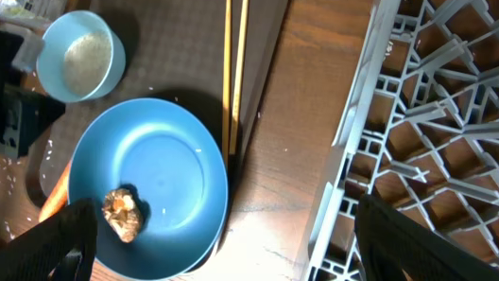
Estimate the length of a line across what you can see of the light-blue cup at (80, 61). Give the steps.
Physical size: about 11.6 cm
Edges: (71, 12), (87, 98)
Size in pixels = sqrt((87 - 71)^2 + (98 - 12)^2) = 87 px
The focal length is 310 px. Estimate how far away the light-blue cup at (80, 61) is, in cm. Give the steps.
Distance = focal length * physical size / size in pixels = 310 * 11.6 / 87 = 41.3 cm
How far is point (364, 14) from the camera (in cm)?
34.8
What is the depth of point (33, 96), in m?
0.319
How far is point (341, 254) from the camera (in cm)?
32.2
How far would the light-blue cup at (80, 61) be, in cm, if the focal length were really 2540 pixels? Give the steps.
Distance = focal length * physical size / size in pixels = 2540 * 11.6 / 87 = 338.7 cm
